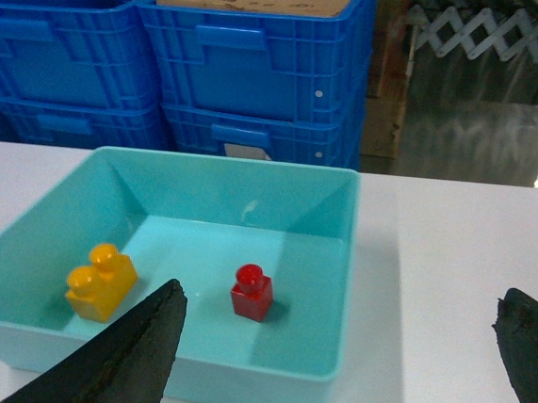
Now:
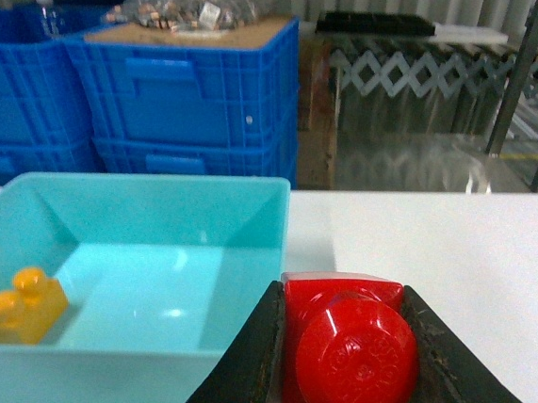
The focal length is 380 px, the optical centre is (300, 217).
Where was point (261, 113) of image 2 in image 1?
[332, 87]
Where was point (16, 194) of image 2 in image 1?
[93, 165]
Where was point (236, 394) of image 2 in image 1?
on the gripper
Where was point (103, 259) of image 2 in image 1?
[169, 234]
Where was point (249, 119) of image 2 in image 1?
[318, 93]
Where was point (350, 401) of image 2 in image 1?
moved
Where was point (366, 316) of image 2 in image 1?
moved
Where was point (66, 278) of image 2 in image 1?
[135, 250]
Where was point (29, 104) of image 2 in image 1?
[104, 69]
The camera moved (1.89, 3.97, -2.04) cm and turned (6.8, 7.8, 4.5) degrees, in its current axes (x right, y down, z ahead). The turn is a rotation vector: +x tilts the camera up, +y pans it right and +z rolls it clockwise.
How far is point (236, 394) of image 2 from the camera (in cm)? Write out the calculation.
In image 1: it moves with the camera, so can't triangulate
Depth ≈ 6.3 cm
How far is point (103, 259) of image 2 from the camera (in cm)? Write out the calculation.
In image 1: (169, 234)
Lens distortion: small
Corrected for the turn = (169, 234) rotated by (-6.8, -7.8, -4.5) degrees = (109, 295)
Shift in y = 295 - 259 = 36 px
Pixels from centre = 295 - 217 = 78 px
Depth = (focal length × move down - pixels from centre × move ahead) / shift = (380 × 3.97 - 78 × (-2.04)) / 36 = (1508.6 - (-159.12)) / 36 = 1667.72 / 36 = 46.3 cm
